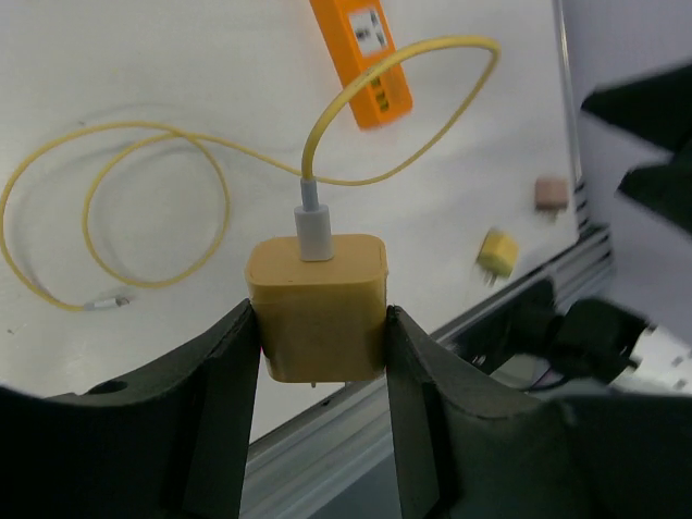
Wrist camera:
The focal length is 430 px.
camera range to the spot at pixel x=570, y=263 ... 649 millimetres
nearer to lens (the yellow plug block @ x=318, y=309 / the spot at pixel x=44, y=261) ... the yellow plug block @ x=318, y=309
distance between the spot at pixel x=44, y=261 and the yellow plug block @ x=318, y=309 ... 245 millimetres
